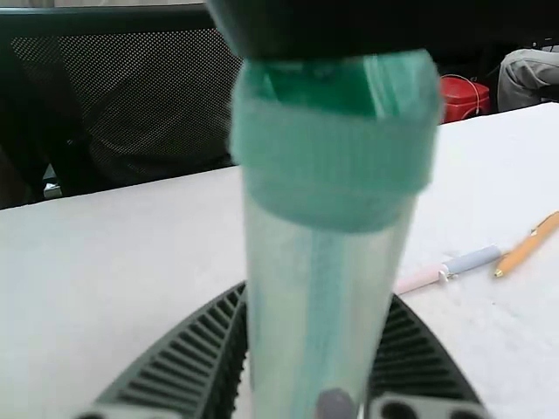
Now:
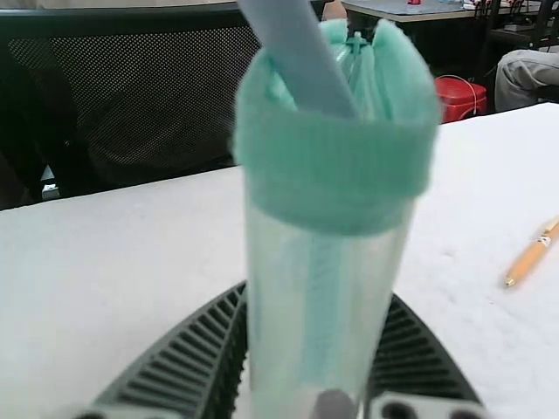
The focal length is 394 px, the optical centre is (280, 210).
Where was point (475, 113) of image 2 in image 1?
[478, 113]
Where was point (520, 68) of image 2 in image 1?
[523, 68]
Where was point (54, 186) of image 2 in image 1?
[56, 185]
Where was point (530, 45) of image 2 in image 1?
[533, 45]
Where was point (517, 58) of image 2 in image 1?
[520, 57]
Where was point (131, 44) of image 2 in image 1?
[133, 42]
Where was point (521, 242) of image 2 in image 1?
[521, 242]
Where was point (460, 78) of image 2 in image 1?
[463, 77]
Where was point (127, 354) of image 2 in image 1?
[127, 352]
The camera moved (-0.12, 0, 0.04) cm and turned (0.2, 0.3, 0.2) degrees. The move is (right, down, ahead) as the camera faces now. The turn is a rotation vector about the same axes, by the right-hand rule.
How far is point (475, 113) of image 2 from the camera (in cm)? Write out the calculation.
Same point in image 1: (478, 113)
Lens distortion: small
Corrected for the turn = (478, 113) rotated by (-0.2, -0.3, -0.2) degrees = (475, 114)
Shift in y = 114 - 113 = 1 px, too small to triangulate
Estimated depth ≈ 172.3 cm
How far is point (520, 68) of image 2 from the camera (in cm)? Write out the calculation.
Same point in image 1: (523, 68)
Lens distortion: small
Corrected for the turn = (523, 68) rotated by (-0.2, -0.3, -0.2) degrees = (519, 69)
Shift in x = 519 - 520 = -1 px, too small to triangulate
Estimated depth ≈ 143.7 cm
